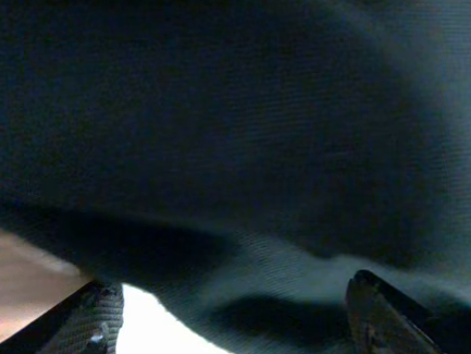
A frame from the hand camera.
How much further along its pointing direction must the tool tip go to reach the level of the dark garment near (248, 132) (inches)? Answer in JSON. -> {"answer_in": 0.8}
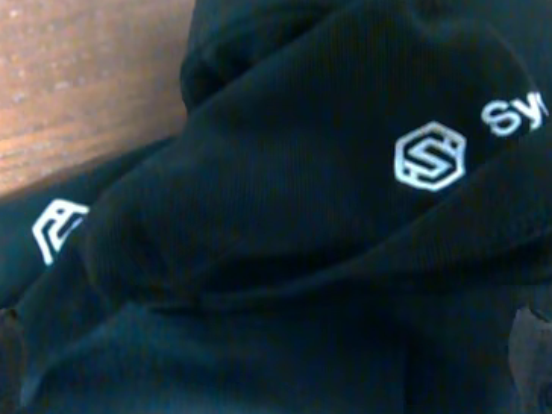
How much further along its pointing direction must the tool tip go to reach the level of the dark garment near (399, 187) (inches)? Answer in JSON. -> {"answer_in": 2.6}
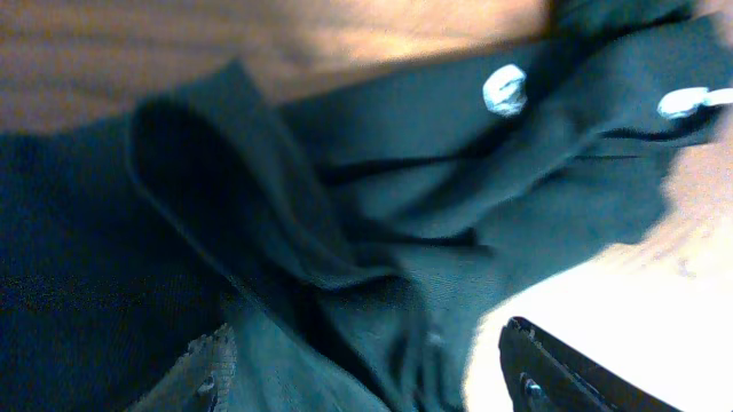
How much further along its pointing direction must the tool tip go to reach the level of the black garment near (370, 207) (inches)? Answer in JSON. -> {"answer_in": 2.3}
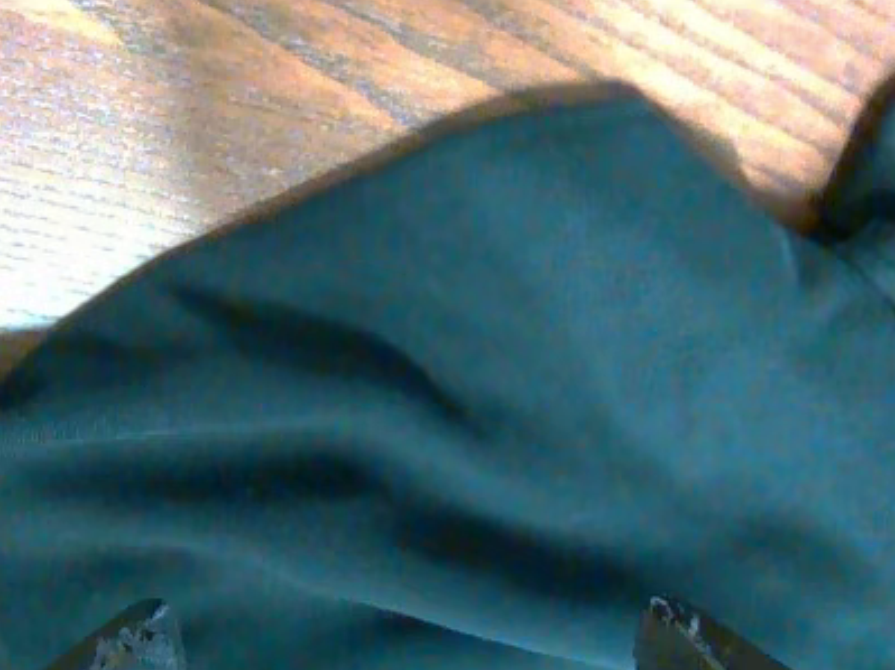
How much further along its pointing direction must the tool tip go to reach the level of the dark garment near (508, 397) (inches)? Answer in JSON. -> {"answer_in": 5.6}
